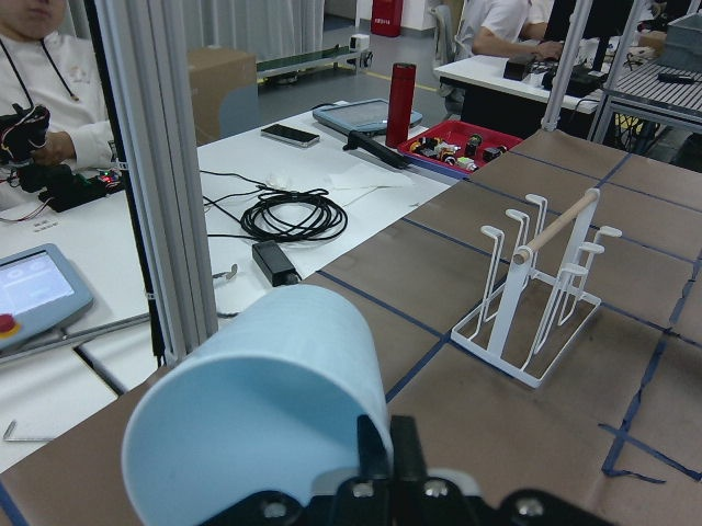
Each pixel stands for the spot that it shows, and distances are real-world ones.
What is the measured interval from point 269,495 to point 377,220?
3.369 ft

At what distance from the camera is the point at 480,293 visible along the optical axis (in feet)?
2.62

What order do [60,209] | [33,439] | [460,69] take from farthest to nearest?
[460,69] → [60,209] → [33,439]

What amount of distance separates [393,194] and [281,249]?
0.38 meters

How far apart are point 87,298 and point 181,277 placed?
13.10 inches

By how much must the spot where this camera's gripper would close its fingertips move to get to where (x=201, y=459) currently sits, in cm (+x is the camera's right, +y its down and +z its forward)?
(-6.5, 1.0, 1.6)

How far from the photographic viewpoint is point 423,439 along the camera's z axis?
571 mm

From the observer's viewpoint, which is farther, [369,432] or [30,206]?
[30,206]

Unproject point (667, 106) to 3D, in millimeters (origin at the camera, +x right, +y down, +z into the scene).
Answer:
(1060, -536, 1712)

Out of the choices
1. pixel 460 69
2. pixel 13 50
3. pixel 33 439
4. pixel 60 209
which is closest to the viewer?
pixel 33 439

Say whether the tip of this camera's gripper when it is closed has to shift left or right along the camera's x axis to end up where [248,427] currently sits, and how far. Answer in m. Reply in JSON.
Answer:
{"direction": "left", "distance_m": 0.053}

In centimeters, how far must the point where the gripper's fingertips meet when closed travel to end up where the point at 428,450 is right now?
43.3

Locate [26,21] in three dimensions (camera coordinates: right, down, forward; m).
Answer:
(-0.814, -0.608, 1.259)

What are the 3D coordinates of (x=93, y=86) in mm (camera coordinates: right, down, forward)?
(-719, -497, 1405)

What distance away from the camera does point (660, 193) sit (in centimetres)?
114.1

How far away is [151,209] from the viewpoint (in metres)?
0.49

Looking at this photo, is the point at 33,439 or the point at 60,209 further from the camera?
the point at 60,209

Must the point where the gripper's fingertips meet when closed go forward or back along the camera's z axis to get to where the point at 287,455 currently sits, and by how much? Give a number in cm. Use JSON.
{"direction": "forward", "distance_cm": 2.9}

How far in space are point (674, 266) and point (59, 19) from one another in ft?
5.02

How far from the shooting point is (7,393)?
2.216ft

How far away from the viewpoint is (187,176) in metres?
0.52

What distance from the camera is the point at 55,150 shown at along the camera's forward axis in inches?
48.96

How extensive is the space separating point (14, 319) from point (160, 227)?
1.321ft

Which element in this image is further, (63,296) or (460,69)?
(460,69)

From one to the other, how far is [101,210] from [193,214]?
25.66 inches

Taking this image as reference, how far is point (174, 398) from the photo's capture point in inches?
6.64

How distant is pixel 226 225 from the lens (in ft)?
3.48
